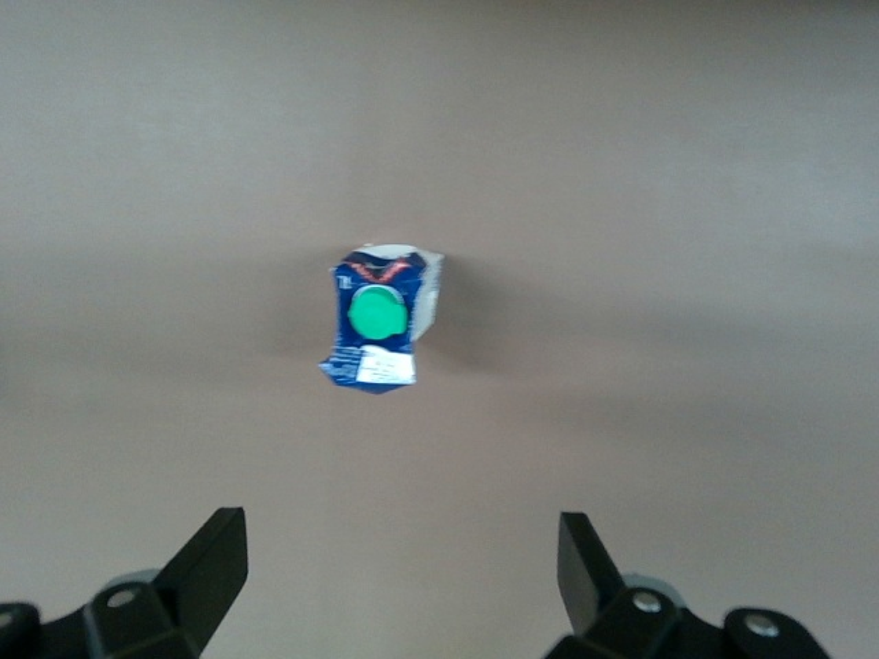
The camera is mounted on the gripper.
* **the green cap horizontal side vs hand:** Left
